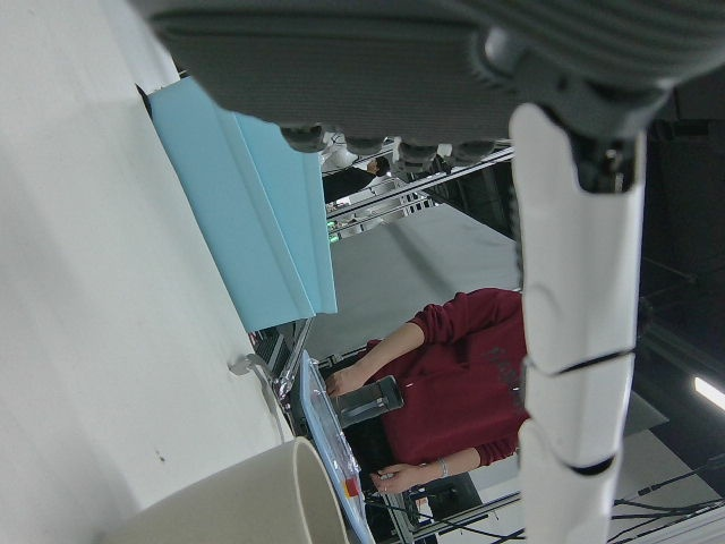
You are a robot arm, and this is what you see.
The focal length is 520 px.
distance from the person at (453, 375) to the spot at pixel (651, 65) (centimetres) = 152.7
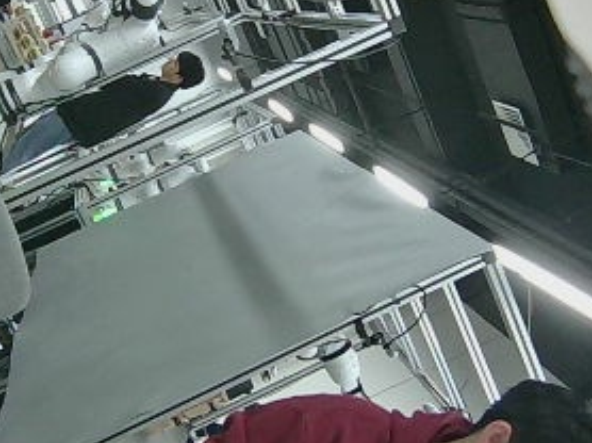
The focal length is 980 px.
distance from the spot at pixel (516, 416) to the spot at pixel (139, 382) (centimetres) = 136.7
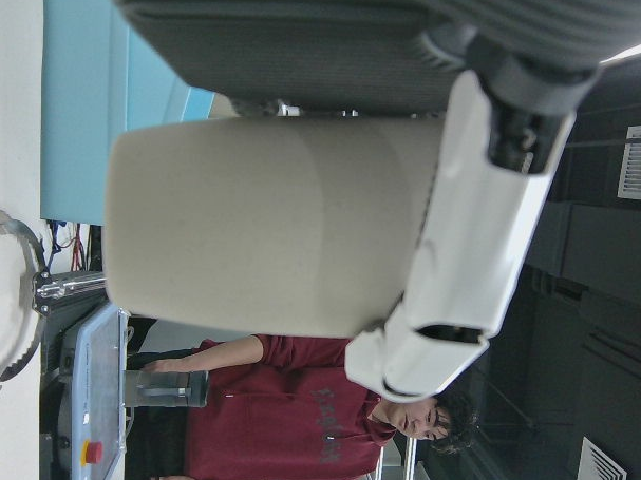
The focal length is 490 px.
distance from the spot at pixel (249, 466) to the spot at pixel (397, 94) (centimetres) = 149.6
